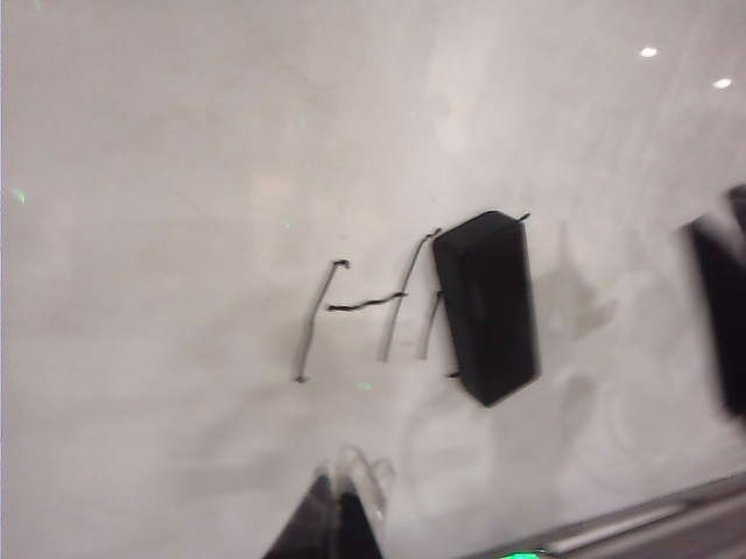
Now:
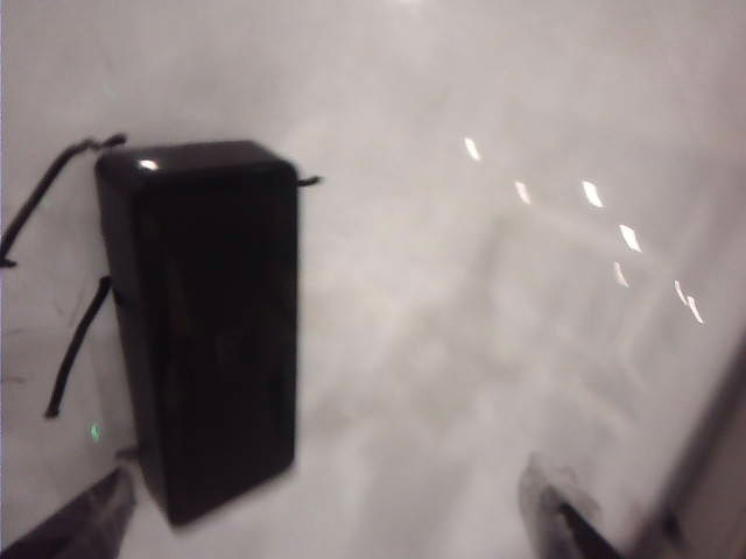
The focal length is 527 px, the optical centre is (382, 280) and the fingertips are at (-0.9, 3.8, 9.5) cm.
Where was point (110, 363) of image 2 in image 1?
[442, 331]
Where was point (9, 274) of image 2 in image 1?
[405, 298]
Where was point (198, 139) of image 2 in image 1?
[468, 218]
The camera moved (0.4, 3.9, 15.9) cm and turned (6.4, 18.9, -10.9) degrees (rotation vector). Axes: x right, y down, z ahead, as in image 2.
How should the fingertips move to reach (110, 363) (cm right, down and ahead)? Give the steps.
Same point in image 1: (442, 331)
Lens distortion: small
With the camera's turn undone = (442, 331) rotated by (-6.4, -18.9, 10.9) degrees = (249, 387)
Parallax in x = 249 - 110 = 139 px
Pixels from centre = 249 - 382 = -133 px
Depth = (focal length * move right - pixels from centre * move ahead) / parallax = (527 * 0.4 - (-133) * 15.9) / 139 = (210.8 - (-2114.7)) / 139 = 2325.5 / 139 = 16.7 cm
Right of the camera = (x - centre x) * depth / focal length = (110 - 382) * 16.7 / 527 = -8.6 cm
Down from the camera = (y - centre y) * depth / focal length = (363 - 280) * 16.7 / 527 = 2.6 cm
Offset = (right, down, depth) - fingertips = (-8.6, 2.6, 16.7) - (-0.9, 3.8, 9.5) = (-7.7, -1.2, 7.2) cm
Between the fingers? no
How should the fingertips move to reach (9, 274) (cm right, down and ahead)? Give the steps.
Same point in image 1: (405, 298)
Lens distortion: small
With the camera's turn undone = (405, 298) rotated by (-6.4, -18.9, 10.9) degrees = (217, 347)
Parallax in x = 217 - 9 = 208 px
Pixels from centre = 217 - 382 = -165 px
Depth = (focal length * move right - pixels from centre * move ahead) / parallax = (527 * 0.4 - (-165) * 15.9) / 208 = (210.8 - (-2623.5)) / 208 = 2834.3 / 208 = 13.6 cm
Right of the camera = (x - centre x) * depth / focal length = (9 - 382) * 13.6 / 527 = -9.6 cm
Down from the camera = (y - centre y) * depth / focal length = (274 - 280) * 13.6 / 527 = -0.2 cm
Offset = (right, down, depth) - fingertips = (-9.6, -0.2, 13.6) - (-0.9, 3.8, 9.5) = (-8.7, -4.0, 4.1) cm
Between the fingers? no
